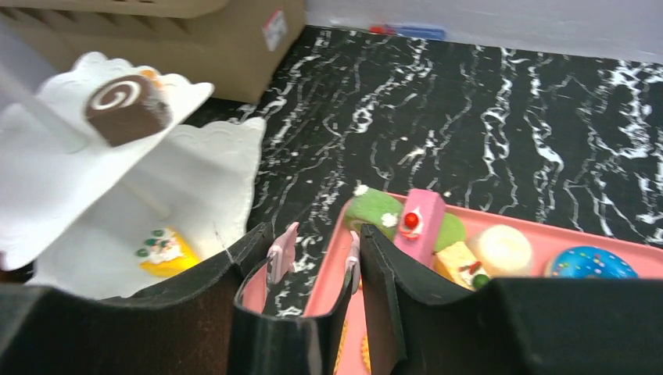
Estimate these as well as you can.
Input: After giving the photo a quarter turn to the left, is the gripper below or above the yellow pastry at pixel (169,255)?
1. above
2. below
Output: 1.
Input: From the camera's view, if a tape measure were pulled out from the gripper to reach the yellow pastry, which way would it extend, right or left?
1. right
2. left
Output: 2.
